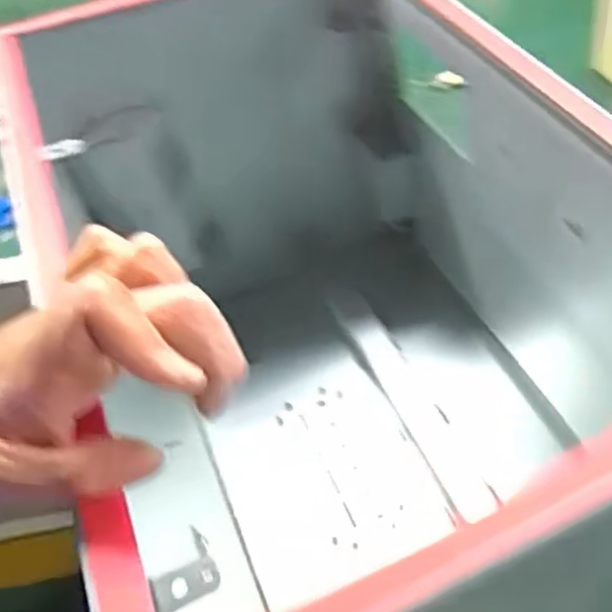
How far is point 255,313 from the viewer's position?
0.79m

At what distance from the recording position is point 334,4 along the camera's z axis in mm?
632

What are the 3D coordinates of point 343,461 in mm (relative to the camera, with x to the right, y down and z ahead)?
(40, 148, 602)

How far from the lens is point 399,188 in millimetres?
704

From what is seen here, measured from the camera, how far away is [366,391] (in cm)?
64.2

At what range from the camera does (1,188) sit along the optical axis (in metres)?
1.06

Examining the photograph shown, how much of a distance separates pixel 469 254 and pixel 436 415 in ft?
0.50

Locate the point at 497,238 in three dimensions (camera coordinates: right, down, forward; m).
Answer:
(0.158, -0.053, 0.511)

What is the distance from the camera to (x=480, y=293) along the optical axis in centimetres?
60.5

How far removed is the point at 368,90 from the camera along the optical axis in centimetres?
67.3

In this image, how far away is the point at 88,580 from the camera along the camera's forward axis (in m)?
0.23

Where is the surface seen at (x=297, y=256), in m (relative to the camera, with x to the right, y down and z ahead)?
(0.002, -0.050, 0.781)

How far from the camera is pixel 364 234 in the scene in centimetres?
75.4
